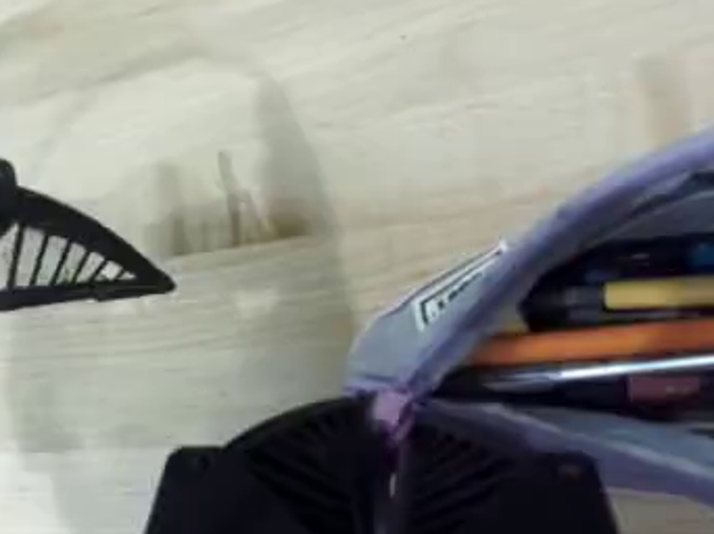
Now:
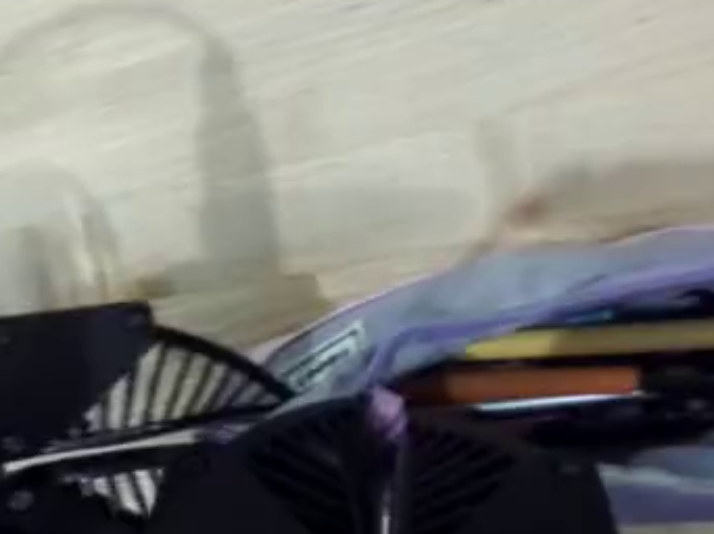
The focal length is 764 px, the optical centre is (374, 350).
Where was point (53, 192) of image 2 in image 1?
[191, 129]
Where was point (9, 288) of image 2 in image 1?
[141, 224]
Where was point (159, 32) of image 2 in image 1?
out of view
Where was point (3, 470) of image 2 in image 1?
moved
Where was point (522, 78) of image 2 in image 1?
[698, 12]
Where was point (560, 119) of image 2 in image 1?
out of view
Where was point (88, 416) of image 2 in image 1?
moved
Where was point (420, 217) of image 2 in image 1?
[573, 160]
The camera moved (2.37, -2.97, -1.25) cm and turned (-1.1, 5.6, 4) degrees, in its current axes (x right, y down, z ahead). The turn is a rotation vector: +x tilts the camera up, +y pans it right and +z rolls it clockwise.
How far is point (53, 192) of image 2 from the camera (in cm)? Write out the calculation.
Same point in image 1: (191, 129)
Lens distortion: small
Without the rotation = (191, 129) rotated by (1.1, -5.6, -4) degrees = (92, 123)
Parallax in y = 123 - 192 = -69 px
Pixels from centre = 123 - 350 = -227 px
Depth = (focal length · move down - pixels from centre · move ahead) / parallax = (764 · (-2.97) - (-227) · (-1.25)) / (-69) = (-2269.08 - 283.75) / (-69) = -2552.83 / (-69) = 37.0 cm
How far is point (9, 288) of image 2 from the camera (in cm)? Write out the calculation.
Same point in image 1: (141, 224)
Lens distortion: small
Without the rotation = (141, 224) rotated by (1.1, -5.6, -4) degrees = (47, 224)
Parallax in y = 224 - 288 = -64 px
Pixels from centre = 224 - 350 = -126 px
Depth = (focal length · move down - pixels from centre · move ahead) / parallax = (764 · (-2.97) - (-126) · (-1.25)) / (-64) = (-2269.08 - 157.5) / (-64) = -2426.58 / (-64) = 37.9 cm
